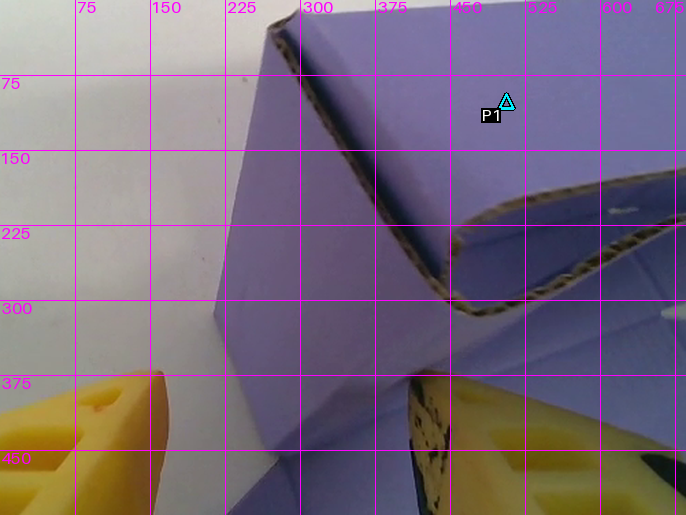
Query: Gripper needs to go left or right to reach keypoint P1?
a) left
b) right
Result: b
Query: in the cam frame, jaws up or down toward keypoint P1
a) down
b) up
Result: b
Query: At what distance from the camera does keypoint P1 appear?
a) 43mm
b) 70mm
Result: b
